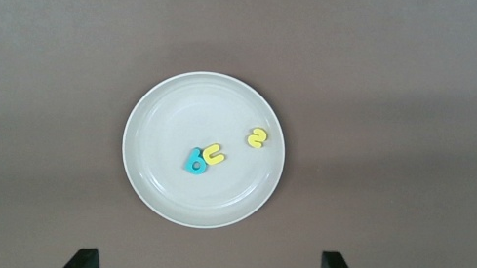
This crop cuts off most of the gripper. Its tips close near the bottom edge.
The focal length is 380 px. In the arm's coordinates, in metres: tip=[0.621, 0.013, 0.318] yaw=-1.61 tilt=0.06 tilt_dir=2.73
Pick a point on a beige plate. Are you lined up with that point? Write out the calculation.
Beige plate: pixel (159, 190)
Where the gripper would land: (232, 126)
Gap right in the image ≈ -0.097 m
Gap up in the image ≈ -0.083 m
Image right, in the arm's axes = (cos(yaw), sin(yaw)) = (cos(-1.61), sin(-1.61)) = (-0.039, -0.999)
Image up, in the arm's axes = (-sin(yaw), cos(yaw)) = (0.999, -0.039)
Move = gap right * image right + gap up * image up = -0.097 * (-0.039, -0.999) + (-0.083) * (0.999, -0.039) = (-0.079, 0.100) m
Target = tip + move = (0.621, 0.013) + (-0.079, 0.100) = (0.542, 0.113) m
Distance to move = sqrt((-0.079)^2 + 0.100^2) = 0.127 m
Lined up (within 0.02 m)? 0.127 >= 0.02, so no
